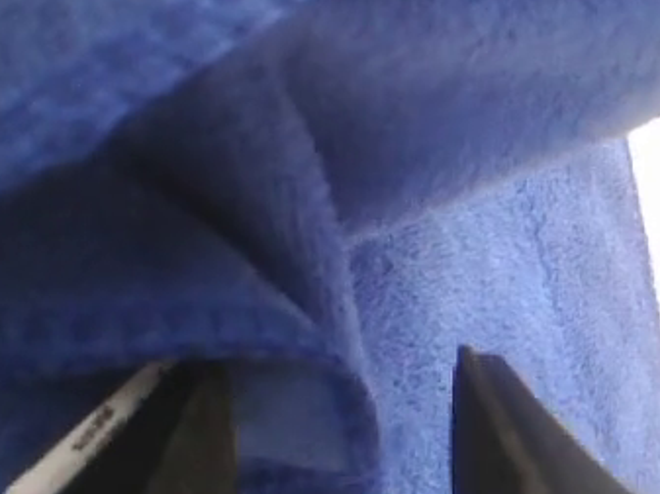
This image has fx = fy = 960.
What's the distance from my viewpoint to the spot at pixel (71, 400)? The spot at pixel (71, 400) sits about 0.118 m away.
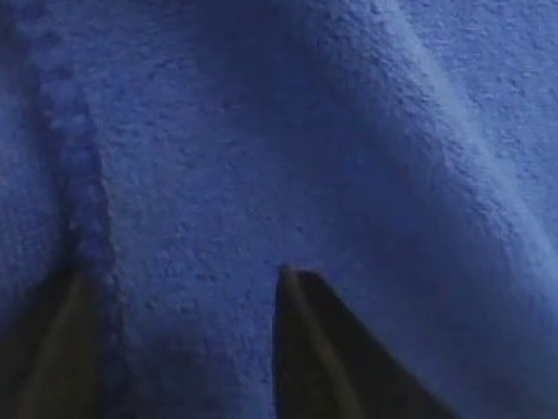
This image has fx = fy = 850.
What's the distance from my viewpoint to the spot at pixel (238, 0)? The spot at pixel (238, 0) sits about 0.111 m away.
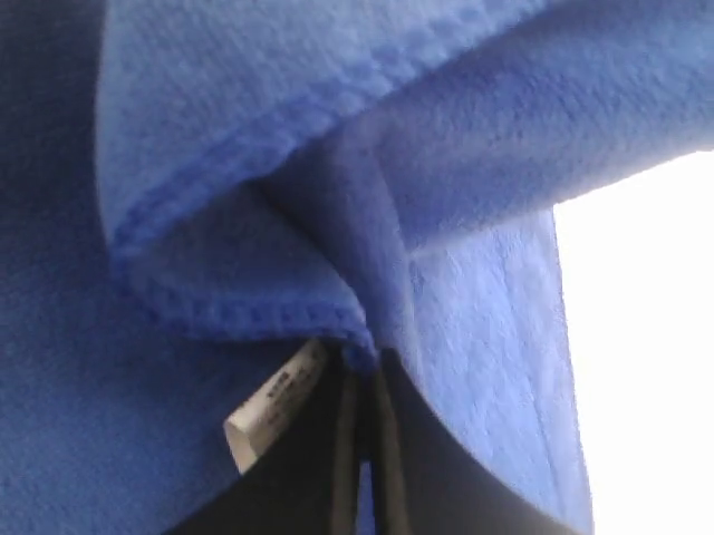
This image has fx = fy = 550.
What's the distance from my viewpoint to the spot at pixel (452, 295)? The spot at pixel (452, 295) sits about 0.140 m away.
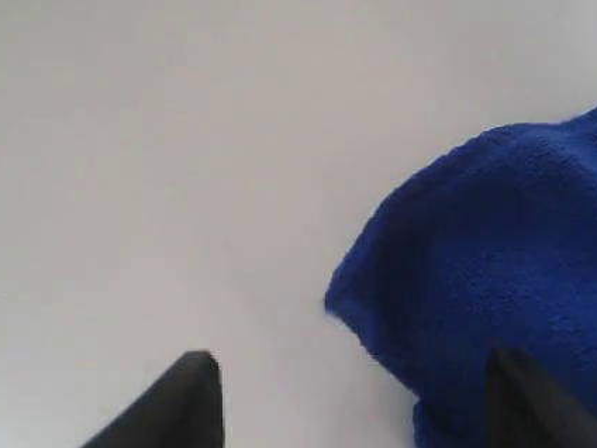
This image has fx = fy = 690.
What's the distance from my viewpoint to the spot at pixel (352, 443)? The spot at pixel (352, 443) sits about 0.190 m away.
